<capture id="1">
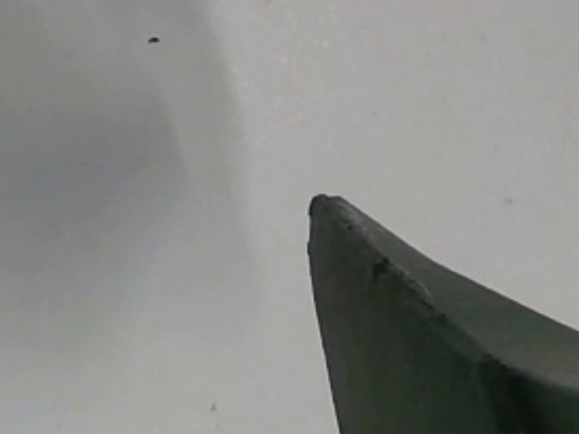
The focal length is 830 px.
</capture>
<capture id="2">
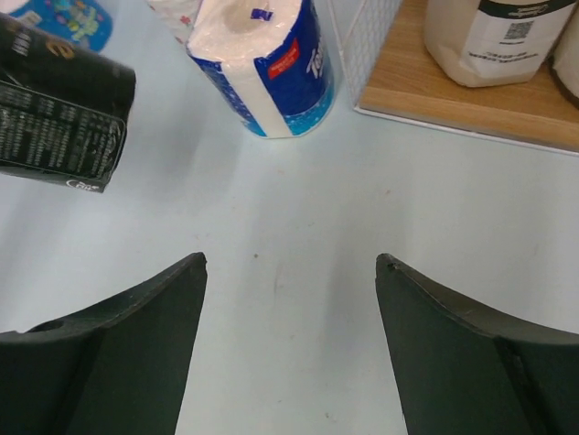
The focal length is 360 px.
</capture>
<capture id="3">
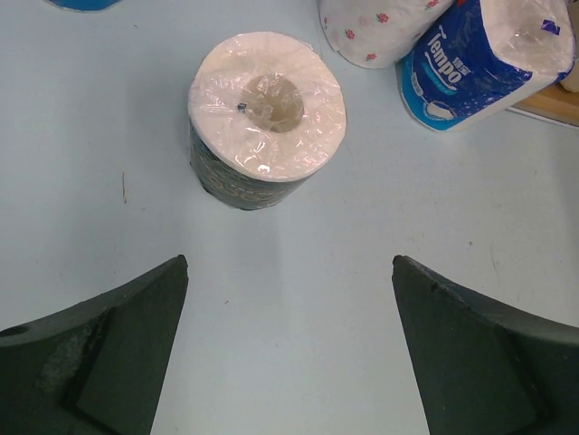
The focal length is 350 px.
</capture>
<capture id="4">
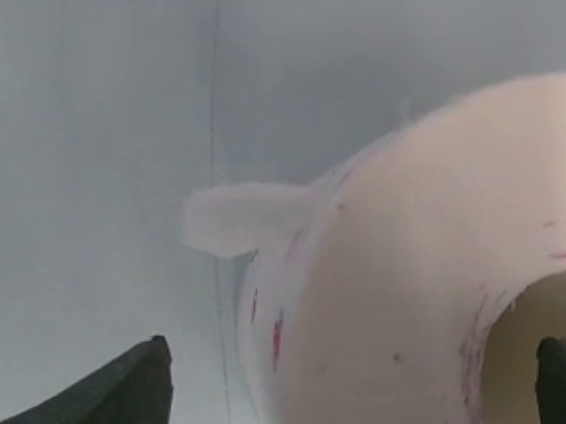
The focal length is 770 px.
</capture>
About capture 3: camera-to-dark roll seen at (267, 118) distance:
8.5 in
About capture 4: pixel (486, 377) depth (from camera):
5.2 in
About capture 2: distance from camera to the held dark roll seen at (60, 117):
8.4 in
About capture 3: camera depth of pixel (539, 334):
2.7 in
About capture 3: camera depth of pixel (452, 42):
11.6 in
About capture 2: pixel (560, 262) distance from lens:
10.1 in
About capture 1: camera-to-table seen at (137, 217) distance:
7.3 in
